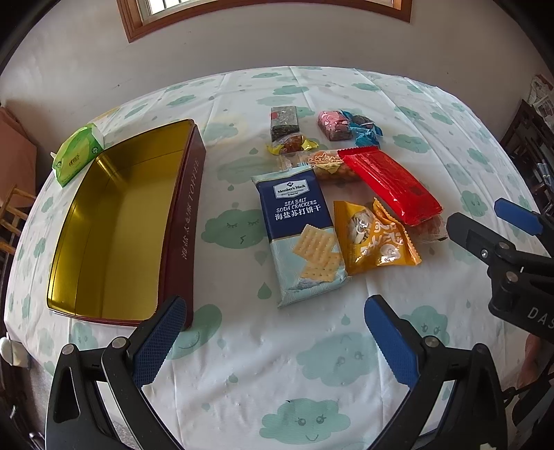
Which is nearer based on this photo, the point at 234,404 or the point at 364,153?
the point at 234,404

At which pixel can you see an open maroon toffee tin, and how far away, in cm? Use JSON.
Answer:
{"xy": [188, 221], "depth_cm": 18.6}

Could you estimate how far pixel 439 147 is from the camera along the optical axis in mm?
254

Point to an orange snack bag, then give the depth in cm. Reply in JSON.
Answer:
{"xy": [372, 238], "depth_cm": 15.9}

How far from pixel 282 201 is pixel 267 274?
6.3cm

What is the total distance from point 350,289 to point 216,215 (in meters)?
0.146

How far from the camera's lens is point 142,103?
1.345 feet

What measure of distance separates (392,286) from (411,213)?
6.5 cm

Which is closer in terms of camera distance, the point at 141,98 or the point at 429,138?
the point at 429,138

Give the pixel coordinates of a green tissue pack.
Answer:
(78, 154)

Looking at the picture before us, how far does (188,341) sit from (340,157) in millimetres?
233

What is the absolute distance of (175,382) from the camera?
134mm

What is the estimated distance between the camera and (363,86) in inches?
14.09

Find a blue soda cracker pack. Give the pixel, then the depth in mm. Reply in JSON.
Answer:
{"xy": [299, 235], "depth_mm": 170}

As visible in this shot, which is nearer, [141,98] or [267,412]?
[267,412]

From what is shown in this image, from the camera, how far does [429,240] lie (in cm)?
16.1

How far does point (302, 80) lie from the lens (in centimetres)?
36.7

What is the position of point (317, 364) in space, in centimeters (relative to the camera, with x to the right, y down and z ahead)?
(3.2, 9.9, 14.0)

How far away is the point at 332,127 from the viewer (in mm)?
240

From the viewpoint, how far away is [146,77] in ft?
2.710

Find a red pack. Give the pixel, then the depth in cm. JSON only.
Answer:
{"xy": [391, 183], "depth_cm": 17.2}

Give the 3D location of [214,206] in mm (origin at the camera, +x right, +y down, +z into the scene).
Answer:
(-64, -30, 216)
